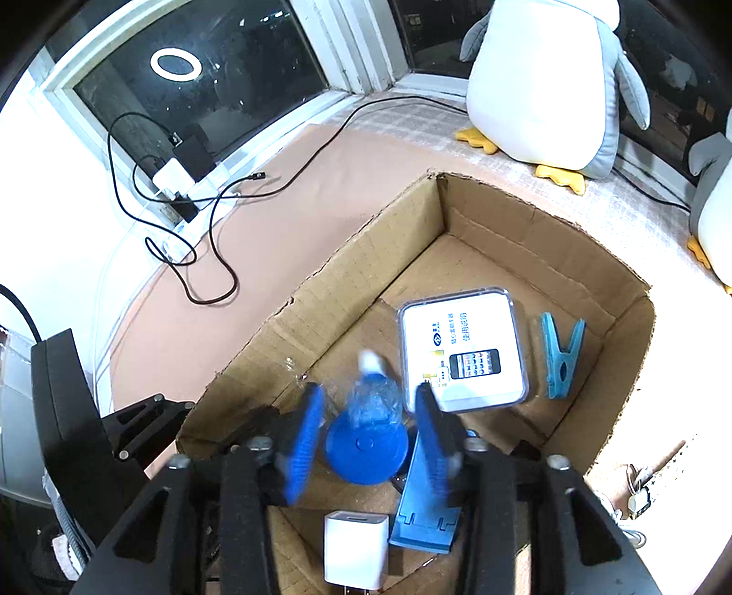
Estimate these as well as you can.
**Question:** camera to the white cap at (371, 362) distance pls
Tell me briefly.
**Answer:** 18.9 centimetres.

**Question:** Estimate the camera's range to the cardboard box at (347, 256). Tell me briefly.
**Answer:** It's about 16.6 centimetres away.

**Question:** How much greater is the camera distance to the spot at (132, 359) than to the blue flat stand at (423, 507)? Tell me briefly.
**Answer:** Around 15.2 centimetres, I think.

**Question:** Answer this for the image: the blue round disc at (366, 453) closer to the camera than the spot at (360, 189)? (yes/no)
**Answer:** yes

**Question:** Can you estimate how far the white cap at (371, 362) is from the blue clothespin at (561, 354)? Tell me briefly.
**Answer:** The distance is about 12.4 centimetres.

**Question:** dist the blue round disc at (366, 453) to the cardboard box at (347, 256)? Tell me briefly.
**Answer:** Roughly 11.6 centimetres.

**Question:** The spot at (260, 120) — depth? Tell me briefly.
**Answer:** Roughly 37.9 centimetres.

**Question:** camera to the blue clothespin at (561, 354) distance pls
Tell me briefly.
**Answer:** About 14.0 centimetres.

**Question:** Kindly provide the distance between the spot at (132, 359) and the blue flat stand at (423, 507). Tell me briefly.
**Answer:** Approximately 39.0 centimetres.

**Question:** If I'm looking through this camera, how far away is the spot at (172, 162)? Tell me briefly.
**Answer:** Depth: 27.2 centimetres.

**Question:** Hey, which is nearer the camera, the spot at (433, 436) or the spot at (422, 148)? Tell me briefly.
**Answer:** The spot at (433, 436) is nearer the lens.

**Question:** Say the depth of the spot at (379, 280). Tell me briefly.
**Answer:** Roughly 20.0 centimetres.

